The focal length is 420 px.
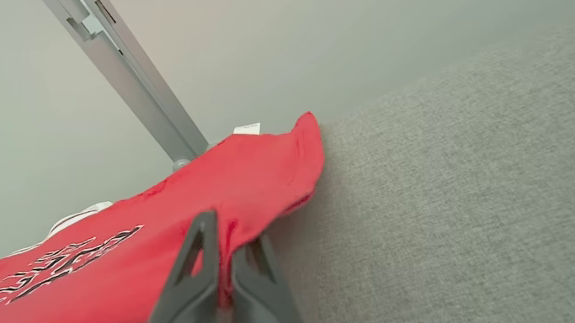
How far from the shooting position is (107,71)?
583 mm

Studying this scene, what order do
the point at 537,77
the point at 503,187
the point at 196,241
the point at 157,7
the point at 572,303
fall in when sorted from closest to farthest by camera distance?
the point at 196,241
the point at 572,303
the point at 503,187
the point at 537,77
the point at 157,7

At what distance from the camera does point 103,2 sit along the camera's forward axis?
52.7cm

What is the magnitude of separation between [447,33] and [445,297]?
0.475 meters

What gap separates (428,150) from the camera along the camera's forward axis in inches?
9.76

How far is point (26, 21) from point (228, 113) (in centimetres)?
31.1

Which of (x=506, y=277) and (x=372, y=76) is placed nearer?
(x=506, y=277)

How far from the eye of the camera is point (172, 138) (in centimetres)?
65.7

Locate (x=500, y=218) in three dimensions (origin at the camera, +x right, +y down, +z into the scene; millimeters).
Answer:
(90, 25, 196)

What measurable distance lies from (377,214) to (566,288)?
8.4 centimetres

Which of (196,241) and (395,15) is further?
(395,15)

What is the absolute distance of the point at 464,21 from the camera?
57.0 centimetres

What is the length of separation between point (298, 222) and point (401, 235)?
5.9 cm

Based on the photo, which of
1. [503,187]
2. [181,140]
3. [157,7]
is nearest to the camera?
[503,187]

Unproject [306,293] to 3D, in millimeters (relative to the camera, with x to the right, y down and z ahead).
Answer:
(9, 64, 204)

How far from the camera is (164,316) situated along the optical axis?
6.9cm

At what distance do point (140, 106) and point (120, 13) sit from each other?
0.139m

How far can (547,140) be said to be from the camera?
21.9 centimetres

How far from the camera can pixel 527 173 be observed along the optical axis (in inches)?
8.24

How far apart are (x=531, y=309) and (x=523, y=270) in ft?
0.054

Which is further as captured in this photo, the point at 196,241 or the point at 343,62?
the point at 343,62

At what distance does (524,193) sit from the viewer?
0.201 m

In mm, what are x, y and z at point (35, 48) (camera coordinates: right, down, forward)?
(-358, -165, 556)
